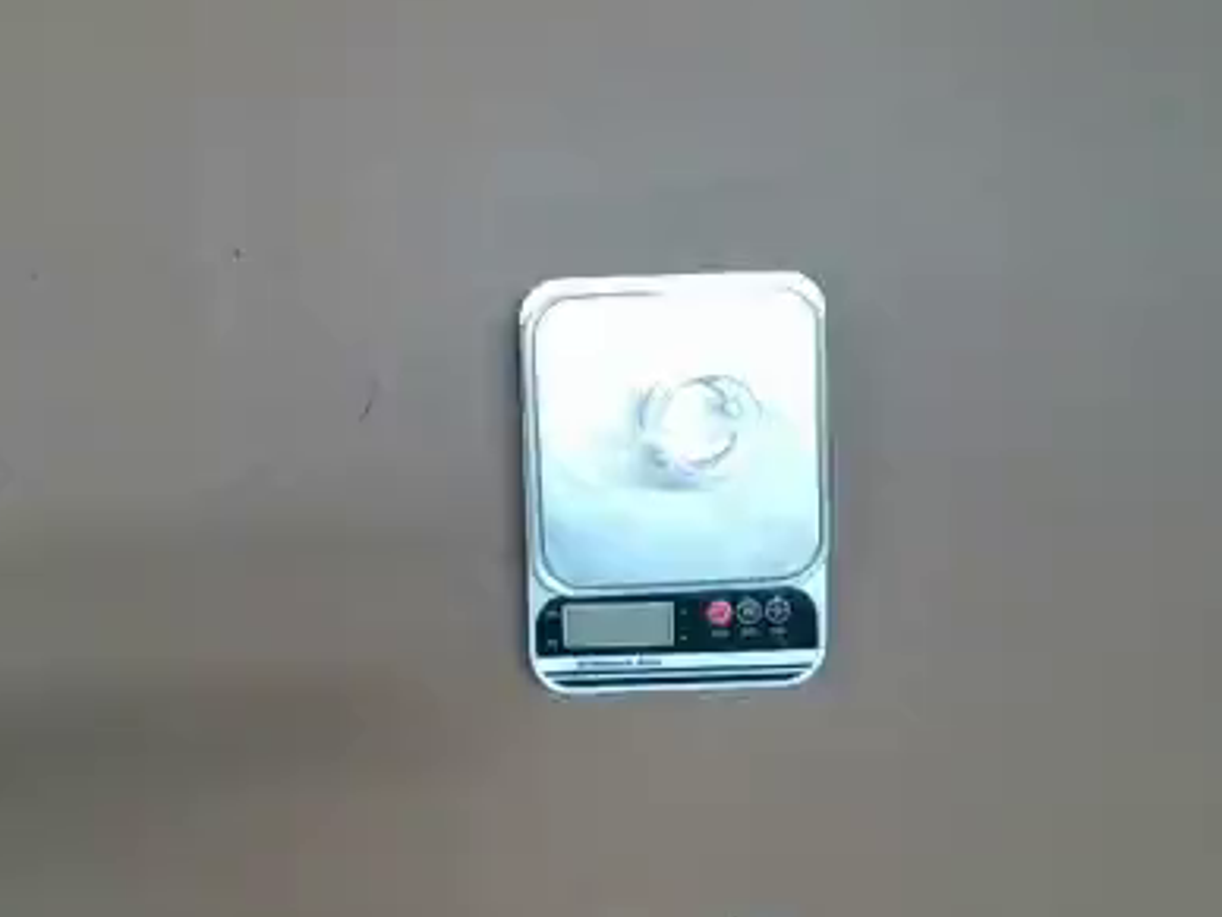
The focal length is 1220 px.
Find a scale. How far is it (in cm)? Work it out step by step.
Location: (675, 389)
Opposite edges: (671, 275), (680, 688)
Apparent size = √((680 - 671)² + (688 - 275)²) = 413 px
Actual size ≈ 20.2 cm
Distance from the camera = focal length × actual size / apparent size = 1220 × 20.2 / 413 = 59.7 cm
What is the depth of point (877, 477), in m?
0.611
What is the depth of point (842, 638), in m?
0.620
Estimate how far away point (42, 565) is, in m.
0.622
